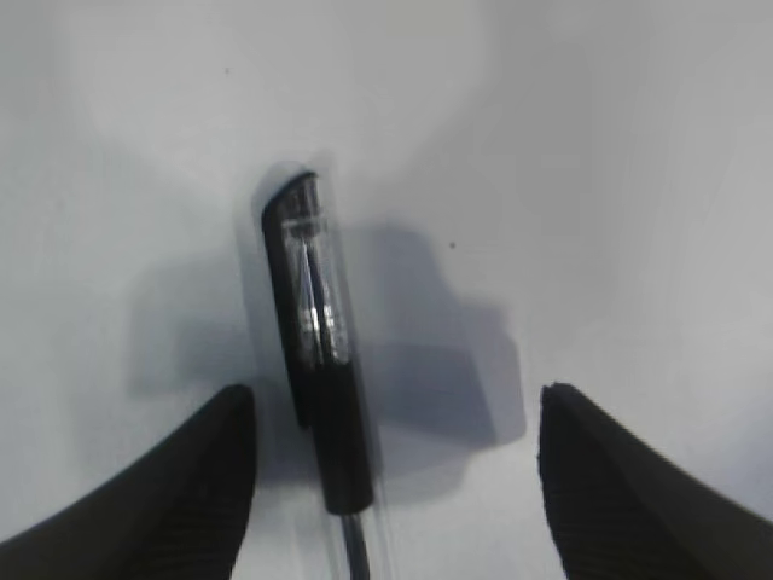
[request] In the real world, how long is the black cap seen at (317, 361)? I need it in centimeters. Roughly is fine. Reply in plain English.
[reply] About 7 cm, I think.
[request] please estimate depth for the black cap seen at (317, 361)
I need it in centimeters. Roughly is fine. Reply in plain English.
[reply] Depth: 12 cm.
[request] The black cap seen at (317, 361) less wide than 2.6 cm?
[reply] yes
